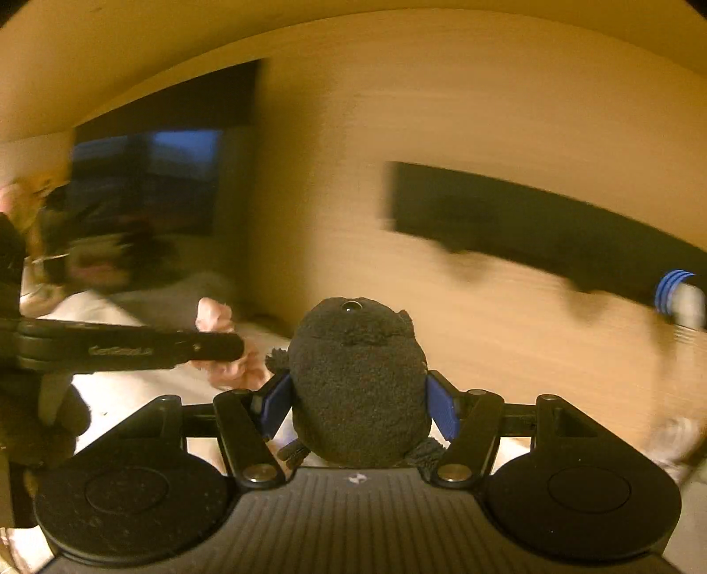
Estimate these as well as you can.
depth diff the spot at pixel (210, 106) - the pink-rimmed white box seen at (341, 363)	no pink-rimmed white box in view
camera depth of the round black plush toy	11 centimetres
